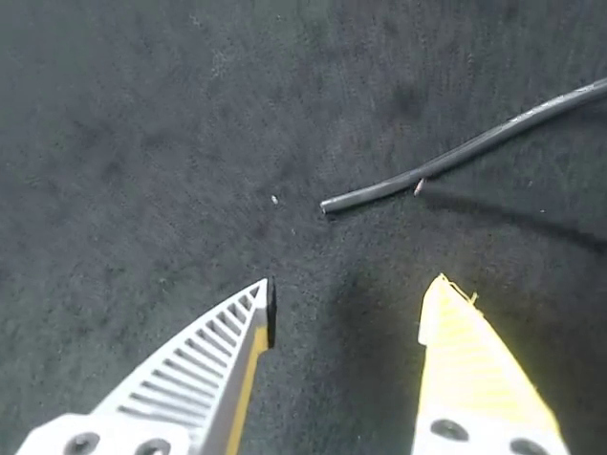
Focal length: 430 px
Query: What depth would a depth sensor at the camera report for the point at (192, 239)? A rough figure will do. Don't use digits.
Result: Seventeen centimetres.
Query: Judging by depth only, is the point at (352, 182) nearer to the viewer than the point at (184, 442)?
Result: No.
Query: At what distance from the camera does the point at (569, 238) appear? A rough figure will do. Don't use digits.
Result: Fourteen centimetres.
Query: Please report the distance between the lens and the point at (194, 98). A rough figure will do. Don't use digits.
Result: Eighteen centimetres.
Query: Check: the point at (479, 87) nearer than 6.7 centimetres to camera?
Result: No.
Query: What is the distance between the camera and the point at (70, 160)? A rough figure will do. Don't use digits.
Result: Nineteen centimetres.
